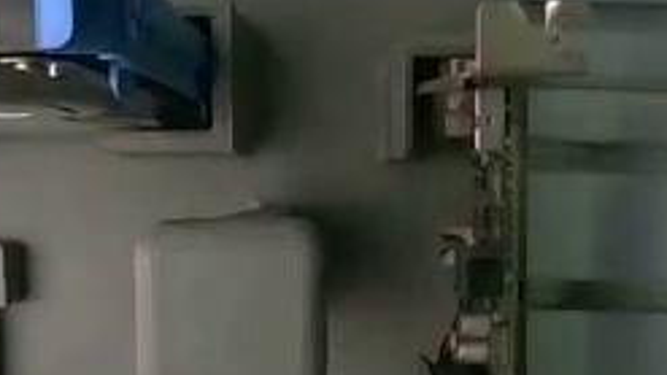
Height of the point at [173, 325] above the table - 14.7 cm
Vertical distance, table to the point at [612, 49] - 0.0 cm
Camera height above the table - 30.6 cm
